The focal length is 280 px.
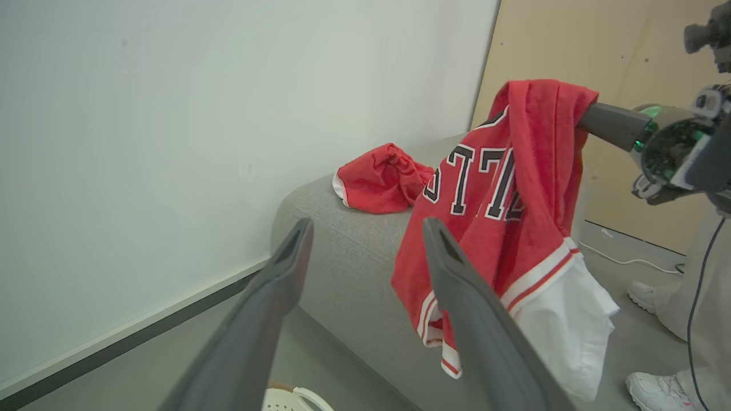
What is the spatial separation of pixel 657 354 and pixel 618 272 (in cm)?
42.1

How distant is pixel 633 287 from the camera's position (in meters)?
0.905

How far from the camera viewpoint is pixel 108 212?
46.9 centimetres

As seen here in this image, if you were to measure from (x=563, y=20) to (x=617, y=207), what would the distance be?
0.903 metres

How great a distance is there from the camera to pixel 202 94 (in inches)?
20.39

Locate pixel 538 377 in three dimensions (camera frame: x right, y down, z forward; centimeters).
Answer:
(3.6, 3.4, 5.6)

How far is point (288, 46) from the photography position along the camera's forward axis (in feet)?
2.007

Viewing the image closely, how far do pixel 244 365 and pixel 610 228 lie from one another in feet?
5.881

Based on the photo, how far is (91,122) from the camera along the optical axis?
0.409 metres

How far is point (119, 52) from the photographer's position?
0.404 m

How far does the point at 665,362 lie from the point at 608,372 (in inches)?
7.66

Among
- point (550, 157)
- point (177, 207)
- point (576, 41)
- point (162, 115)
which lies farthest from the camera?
point (576, 41)

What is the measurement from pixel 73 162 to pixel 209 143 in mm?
217

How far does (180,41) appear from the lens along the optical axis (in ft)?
1.505

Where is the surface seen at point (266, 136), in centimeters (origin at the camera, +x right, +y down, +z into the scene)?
(-24.4, -19.7, 65.9)

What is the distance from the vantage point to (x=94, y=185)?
439 millimetres

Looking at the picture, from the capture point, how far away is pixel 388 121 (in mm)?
1000

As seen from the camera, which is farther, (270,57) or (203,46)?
(270,57)

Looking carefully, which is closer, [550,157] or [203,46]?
[550,157]

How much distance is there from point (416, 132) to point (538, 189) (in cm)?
102.3

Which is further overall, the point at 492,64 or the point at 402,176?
the point at 492,64

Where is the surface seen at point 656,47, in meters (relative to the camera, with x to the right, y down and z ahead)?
(1.149, -0.682, 1.014)

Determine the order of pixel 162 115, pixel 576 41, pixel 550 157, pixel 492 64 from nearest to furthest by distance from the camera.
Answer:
pixel 550 157 < pixel 162 115 < pixel 576 41 < pixel 492 64
